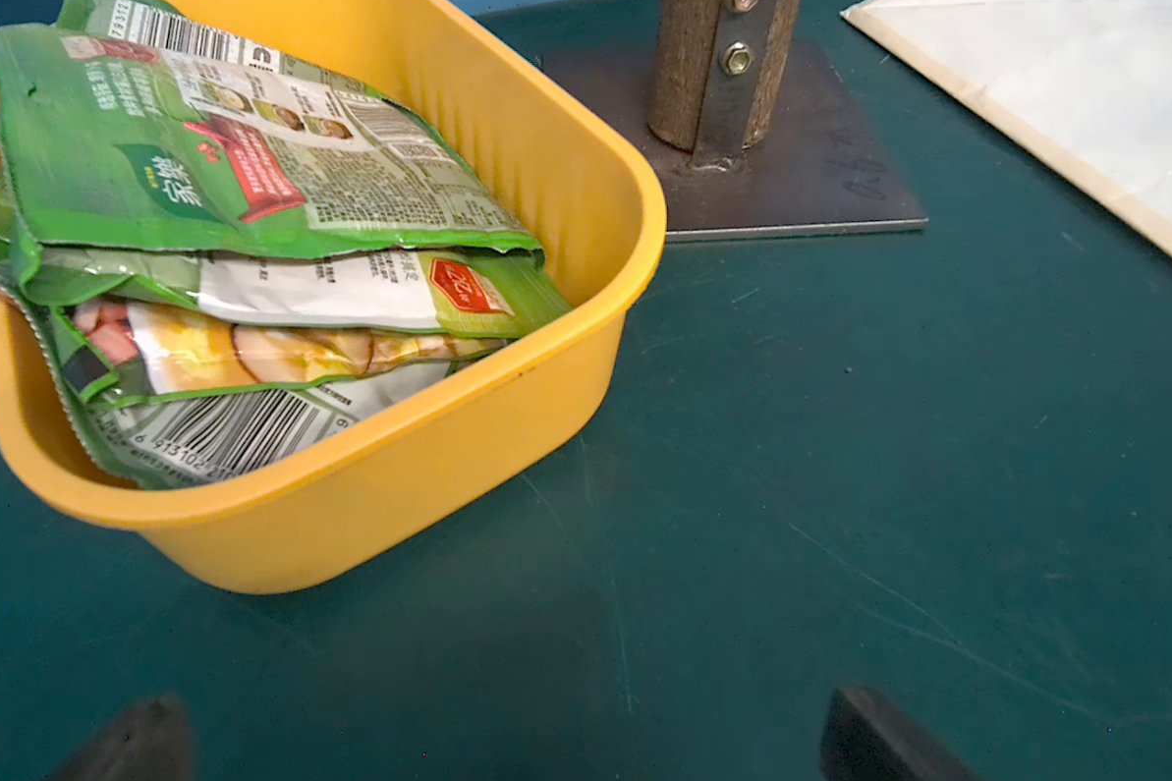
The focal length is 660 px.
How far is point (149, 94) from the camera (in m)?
0.190
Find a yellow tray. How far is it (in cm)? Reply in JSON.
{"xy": [276, 530], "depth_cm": 13.6}
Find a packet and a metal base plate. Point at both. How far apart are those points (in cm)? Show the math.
Packet: pixel (466, 293), depth ≈ 18.4 cm
Metal base plate: pixel (812, 183), depth ≈ 25.5 cm
Difference in the image plane ≈ 13.6 cm
Depth difference = 25.5 - 18.4 = 7.1 cm
Total distance = √(difference in the image plane² + depth difference²) = √(13.6² + 7.1²) = 15.3 cm
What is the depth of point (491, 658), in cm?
15.9
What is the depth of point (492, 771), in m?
0.145
